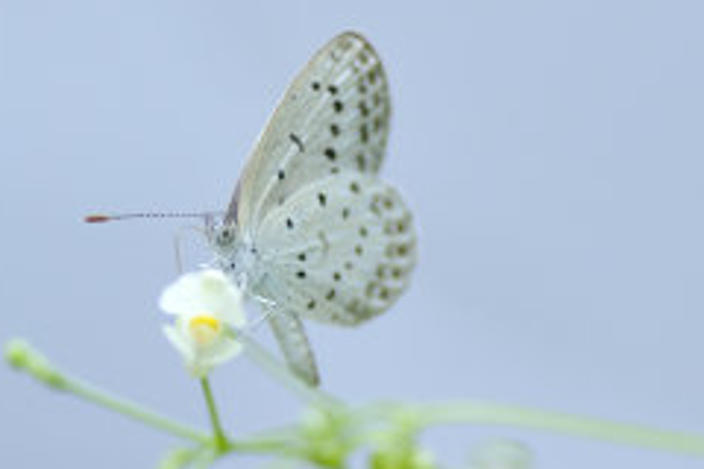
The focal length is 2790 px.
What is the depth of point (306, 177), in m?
0.14
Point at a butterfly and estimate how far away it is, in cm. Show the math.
Location: (321, 206)
Edge pixels: (297, 373), (347, 33)
Size in pixels = √((347 - 297)² + (373 - 33)²) = 344 px
True size ≈ 1.8 cm
Depth = focal length · true size / size in pixels = 2790 · 1.8 / 344 = 14.6 cm
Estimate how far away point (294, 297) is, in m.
0.14
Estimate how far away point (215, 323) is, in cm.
13.7
